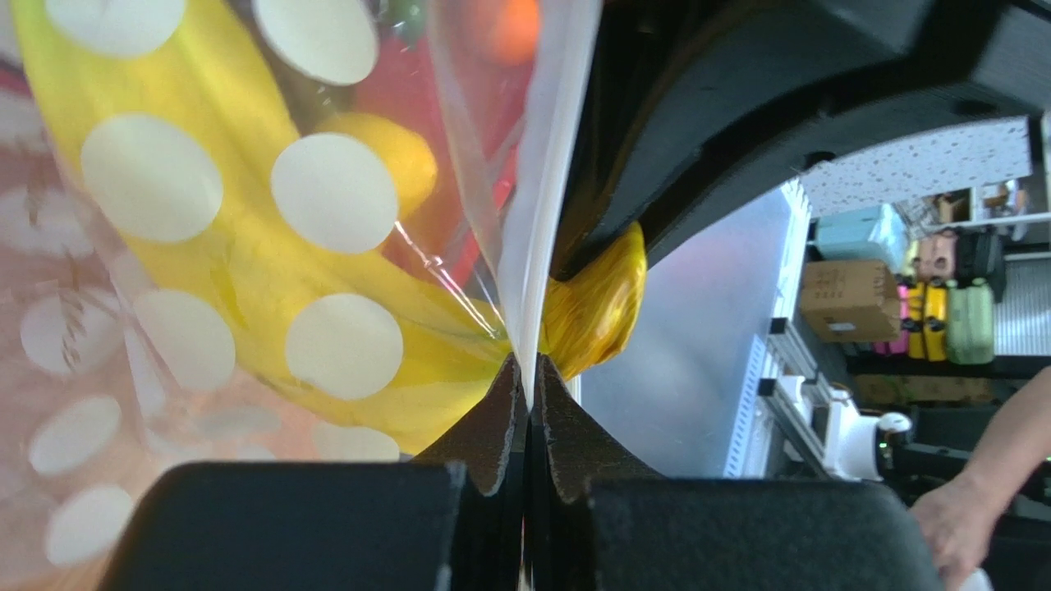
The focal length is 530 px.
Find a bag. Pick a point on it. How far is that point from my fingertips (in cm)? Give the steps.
Where the fingertips would meet: at (530, 368), depth ≈ 14.9 cm
Bag: at (972, 327), depth ≈ 342.3 cm
Forward = object depth − fingertip depth = 342.3 − 14.9 = 327.4 cm
Right of the fingertips ≈ 285.6 cm
Down from the fingertips ≈ 15.1 cm
Straight-line distance = √(forward² + right² + down²) = √(327.4² + 285.6² + 15.1²) = 434.7 cm
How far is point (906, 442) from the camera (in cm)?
92.4
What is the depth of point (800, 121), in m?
0.106
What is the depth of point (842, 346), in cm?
373.9
